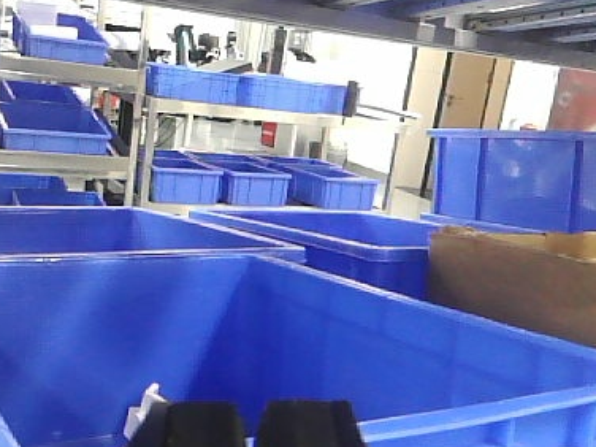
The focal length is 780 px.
<question>Does the large blue bin at (508,416) appear deeper in the image than point (484,221)?</question>
<answer>No.</answer>
<question>Where along the depth axis is point (553,417), counting from the camera?</question>
<answer>352 mm.</answer>
<question>Which sits closer to the camera, point (306,324) or point (406,224), in this frame?</question>
<answer>Point (306,324).</answer>
<question>Need depth of point (89,379) from the camera.</question>
<answer>647 mm.</answer>
<question>point (481,205) or point (576,408) nearer to camera</question>
<answer>Point (576,408).</answer>
<question>Now find how far the large blue bin at (508,416) is from point (484,221).</question>
<answer>1019 mm.</answer>
